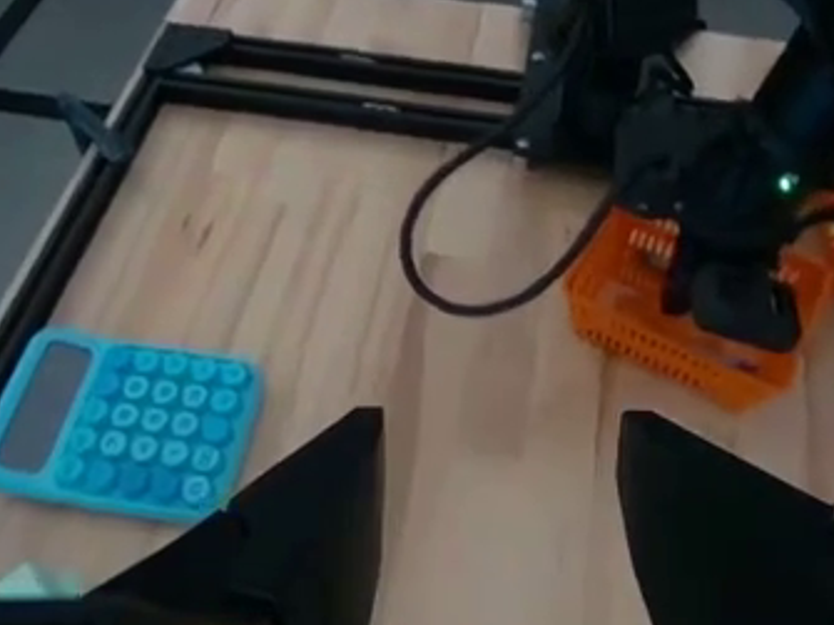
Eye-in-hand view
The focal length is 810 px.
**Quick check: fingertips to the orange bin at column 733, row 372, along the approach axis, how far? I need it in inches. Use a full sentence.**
The approach-axis offset between the TCP and the orange bin at column 733, row 372 is 14.4 in.

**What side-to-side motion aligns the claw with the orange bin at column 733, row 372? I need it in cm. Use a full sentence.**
Lining my fingers up with the orange bin at column 733, row 372 takes a sideways move of 17.0 cm to the right.

